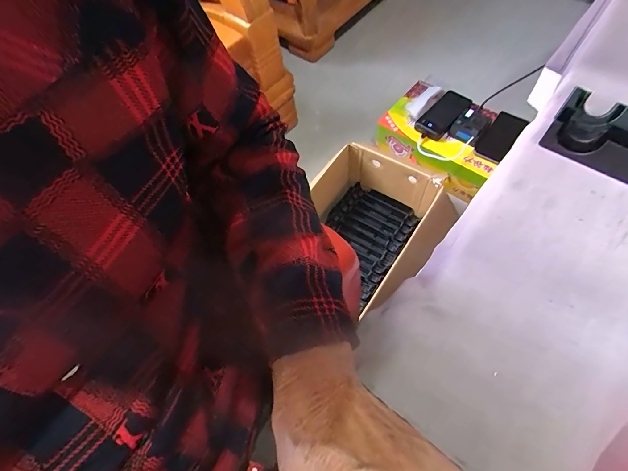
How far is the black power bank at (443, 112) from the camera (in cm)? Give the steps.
Edges: (422, 137), (463, 96)
Actual span ≈ 15.6 cm
Apparent span = √((463 - 422)² + (137 - 96)²) = 58 px
Focal length ≈ 340 px
Distance = focal length × actual span / apparent span = 340 × 15.6 / 58 = 91.4 cm
